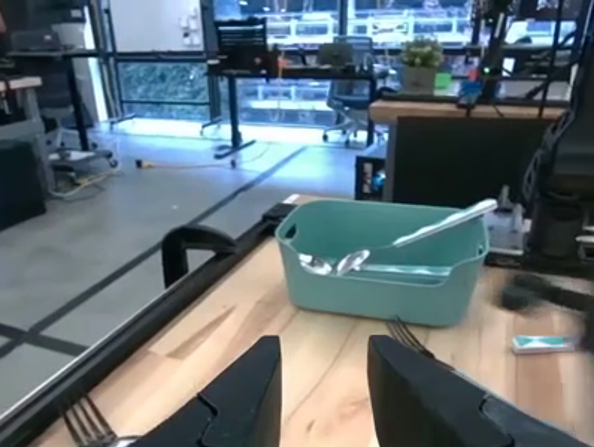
Prompt: Told to pick the object farther left in the photo, which should the robot choose: the spoon handle @ (x=473, y=211) or the fork @ (x=91, y=432)?
Response: the fork

Prompt: Seen from the wrist camera, if the arm fetches the spoon handle @ (x=473, y=211) and brings it back to the gripper's starting point, is the trip back a move to the left?
Response: yes

